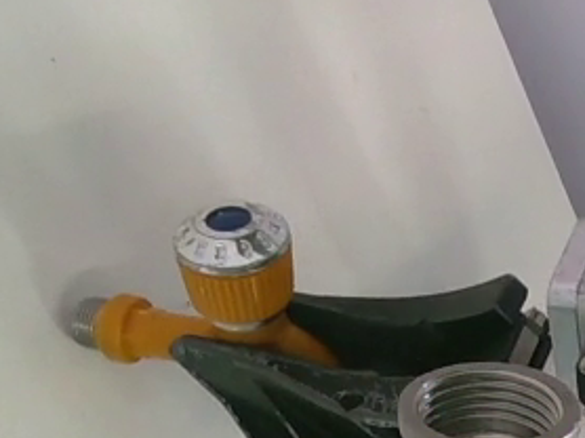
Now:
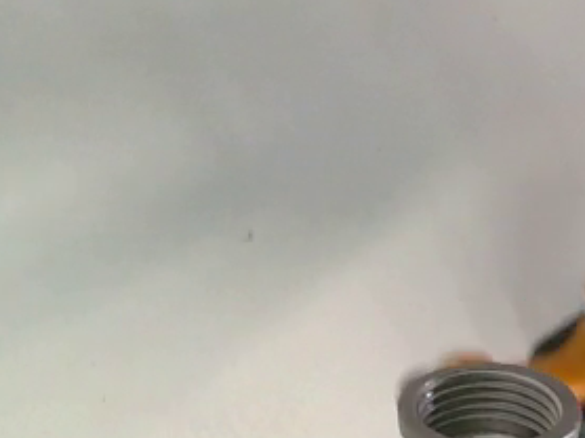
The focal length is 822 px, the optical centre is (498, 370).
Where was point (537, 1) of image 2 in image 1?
[466, 94]
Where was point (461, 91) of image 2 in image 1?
[393, 175]
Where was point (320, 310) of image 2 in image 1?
hidden
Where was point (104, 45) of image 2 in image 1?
[50, 138]
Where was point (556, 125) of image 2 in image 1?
[488, 204]
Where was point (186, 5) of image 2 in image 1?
[127, 102]
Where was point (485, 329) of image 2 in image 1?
hidden
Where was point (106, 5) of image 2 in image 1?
[52, 103]
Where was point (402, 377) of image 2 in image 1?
hidden
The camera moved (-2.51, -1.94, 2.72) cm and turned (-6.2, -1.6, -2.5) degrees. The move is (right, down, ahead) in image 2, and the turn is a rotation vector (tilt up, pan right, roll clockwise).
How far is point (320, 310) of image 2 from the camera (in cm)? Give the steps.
Match in image 1: hidden, so can't triangulate
Depth by eye ≈ 37.2 cm
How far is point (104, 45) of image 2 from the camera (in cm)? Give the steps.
Match in image 1: (50, 138)
Lens distortion: too large to triangulate
Depth by eye ≈ 29.7 cm
